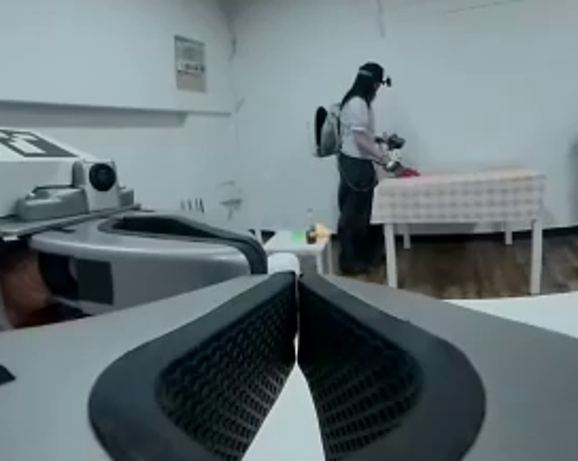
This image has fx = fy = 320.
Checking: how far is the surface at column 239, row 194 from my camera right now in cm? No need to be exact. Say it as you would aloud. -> Three hundred seventy-four centimetres.
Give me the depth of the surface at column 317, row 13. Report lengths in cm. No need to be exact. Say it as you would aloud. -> Two hundred seventy centimetres.
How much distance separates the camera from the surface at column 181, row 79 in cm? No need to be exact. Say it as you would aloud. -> Two hundred seventy-three centimetres.
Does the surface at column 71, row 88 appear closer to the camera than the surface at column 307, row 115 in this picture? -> Yes.
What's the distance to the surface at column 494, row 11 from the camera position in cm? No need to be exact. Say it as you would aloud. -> Two hundred four centimetres.
